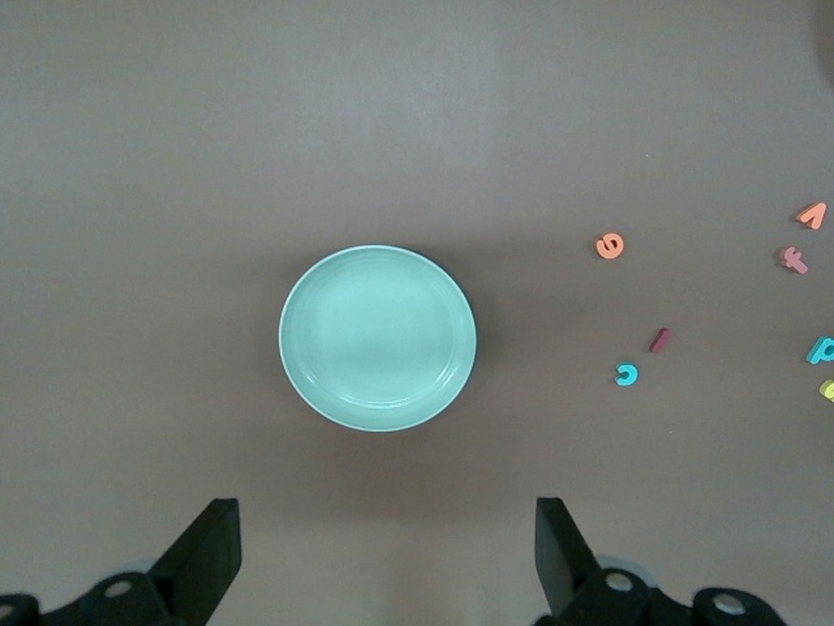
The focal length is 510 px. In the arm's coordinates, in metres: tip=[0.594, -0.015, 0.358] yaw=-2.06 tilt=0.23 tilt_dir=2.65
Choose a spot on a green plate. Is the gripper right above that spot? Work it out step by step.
Green plate: at (378, 338)
Spot straight below the gripper: (409, 268)
Gap right in the picture ≈ -0.035 m
Gap up in the picture ≈ -0.075 m
Picture right, in the arm's axes = (cos(yaw), sin(yaw)) = (cos(-2.06), sin(-2.06)) = (-0.470, -0.883)
Picture up, in the arm's axes = (-sin(yaw), cos(yaw)) = (0.883, -0.470)
Move = gap right · picture right + gap up · picture up = -0.035 · (-0.470, -0.883) + (-0.075) · (0.883, -0.470) = (-0.050, 0.066) m
Goal = tip + move = (0.594, -0.015) + (-0.050, 0.066) = (0.544, 0.051) m
Length of the move = √((-0.050)² + 0.066²) = 0.083 m
Lined up (within 0.02 m)? 0.083 ≥ 0.02, so no
